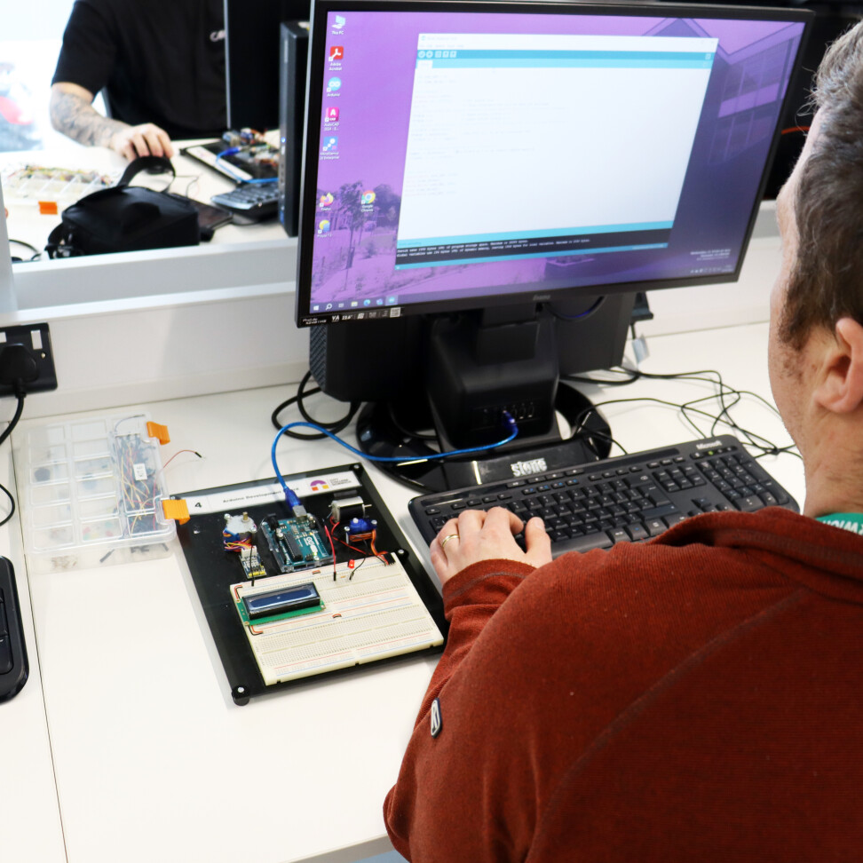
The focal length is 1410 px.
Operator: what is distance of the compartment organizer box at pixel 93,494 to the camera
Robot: Depth: 1.51 meters.
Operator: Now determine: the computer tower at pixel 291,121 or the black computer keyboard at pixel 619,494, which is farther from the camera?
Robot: That would be the computer tower.
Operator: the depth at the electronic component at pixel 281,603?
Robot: I'd say 1.38 meters.
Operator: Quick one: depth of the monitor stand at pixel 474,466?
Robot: It's about 1.63 meters away.
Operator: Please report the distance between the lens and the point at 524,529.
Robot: The point at 524,529 sits about 1.49 meters away.
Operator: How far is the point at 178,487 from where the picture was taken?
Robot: Looks like 1.55 meters.
